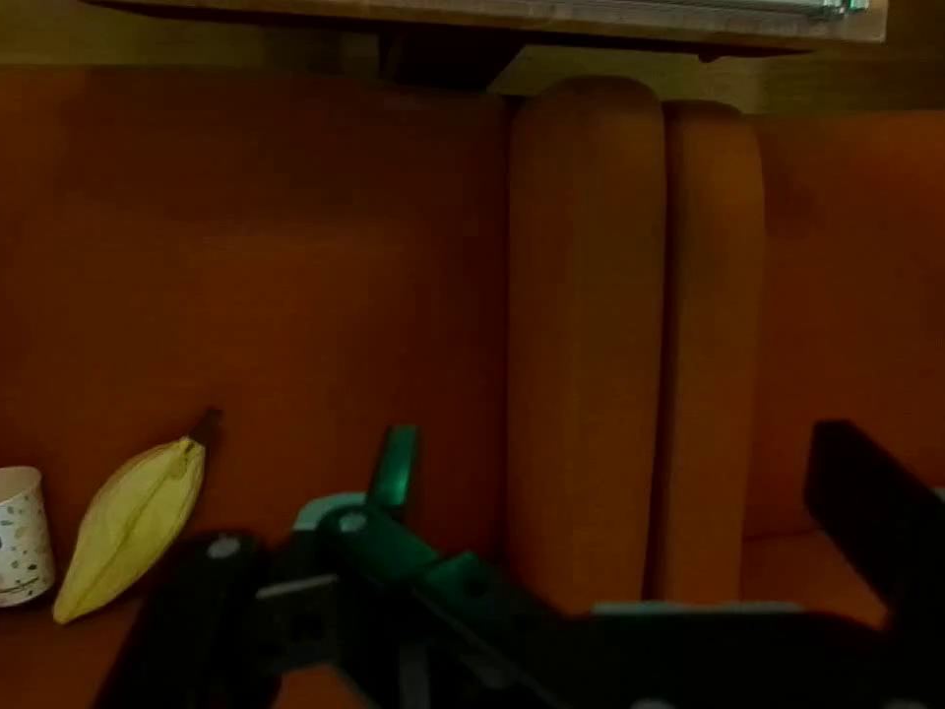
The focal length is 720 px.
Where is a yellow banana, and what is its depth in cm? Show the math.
Location: (144, 500)
Edges: (101, 488), (170, 543)
Span in pixels = √((170 − 101)² + (543 − 488)²) = 88 px
True span ≈ 8.8 cm
Distance from the camera = focal length × true span ÷ span in pixels = 720 × 8.8 ÷ 88 = 72.0 cm
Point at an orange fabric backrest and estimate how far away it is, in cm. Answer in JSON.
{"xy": [222, 234], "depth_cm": 72.6}
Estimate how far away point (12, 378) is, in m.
0.721
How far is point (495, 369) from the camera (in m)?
0.822
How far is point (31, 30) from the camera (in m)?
0.831
